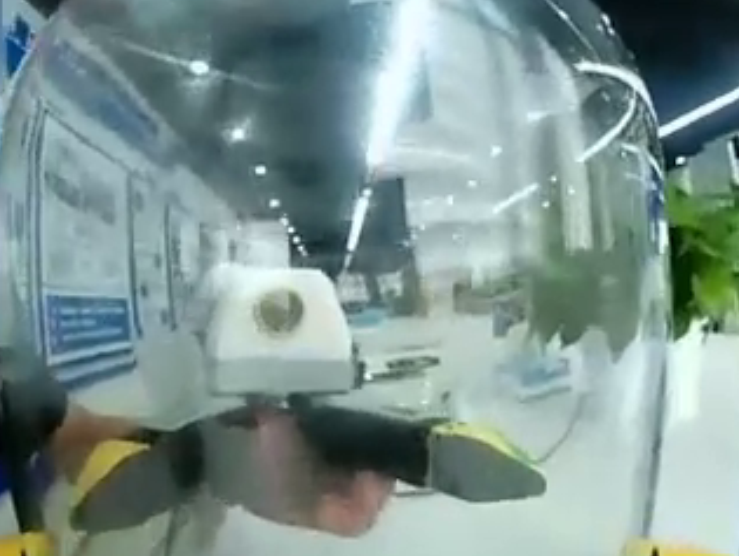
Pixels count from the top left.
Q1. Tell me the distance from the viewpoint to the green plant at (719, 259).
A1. Roughly 1.5 ft.

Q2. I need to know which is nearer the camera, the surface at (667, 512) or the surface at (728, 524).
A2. The surface at (728, 524) is closer.

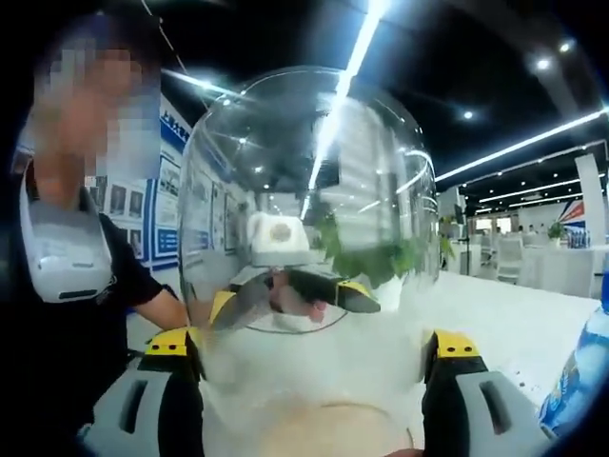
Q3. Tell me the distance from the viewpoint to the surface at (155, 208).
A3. Roughly 5.2 ft.

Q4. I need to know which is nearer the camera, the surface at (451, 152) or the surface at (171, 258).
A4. The surface at (171, 258) is closer.

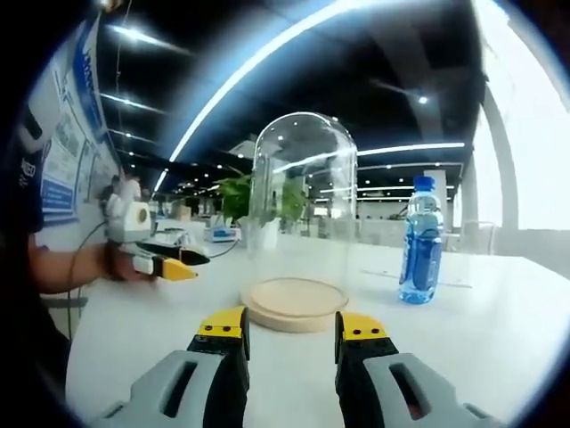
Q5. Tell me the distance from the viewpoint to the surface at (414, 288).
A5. Roughly 0.8 ft.

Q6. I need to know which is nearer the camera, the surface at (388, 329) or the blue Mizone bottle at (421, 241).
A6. The surface at (388, 329) is closer.

